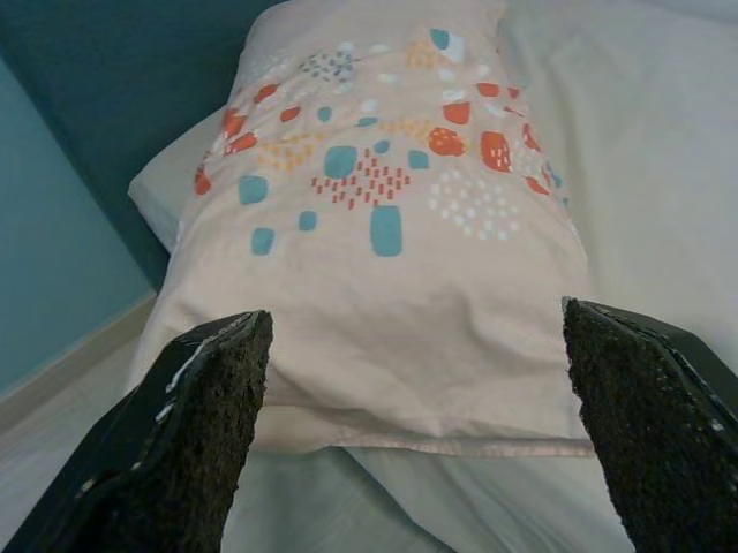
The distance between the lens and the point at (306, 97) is 414 mm.
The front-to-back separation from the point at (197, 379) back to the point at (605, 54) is 661 mm.
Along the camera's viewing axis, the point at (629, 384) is 80 mm out.
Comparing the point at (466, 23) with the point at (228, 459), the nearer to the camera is the point at (228, 459).
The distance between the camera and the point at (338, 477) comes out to 780 mm.
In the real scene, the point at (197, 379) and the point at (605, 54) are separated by 853 mm, point to point.
